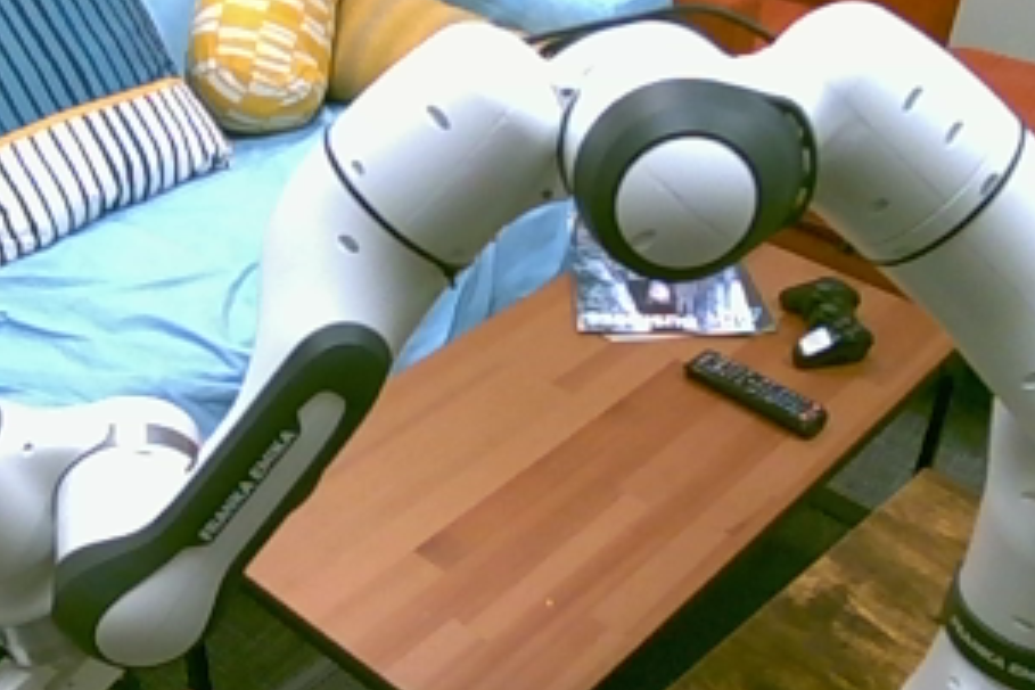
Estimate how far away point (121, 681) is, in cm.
98.3
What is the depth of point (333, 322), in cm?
72.7
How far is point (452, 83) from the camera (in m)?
0.706
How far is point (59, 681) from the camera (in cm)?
92.5
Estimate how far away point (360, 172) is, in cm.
72.3
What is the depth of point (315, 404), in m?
0.734
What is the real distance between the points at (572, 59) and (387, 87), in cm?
10.7
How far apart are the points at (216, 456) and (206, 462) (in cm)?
0.9
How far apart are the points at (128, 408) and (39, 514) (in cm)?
8.3
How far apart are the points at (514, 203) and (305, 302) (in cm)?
12.4
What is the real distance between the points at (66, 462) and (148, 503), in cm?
7.2
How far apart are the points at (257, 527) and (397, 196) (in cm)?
20.2
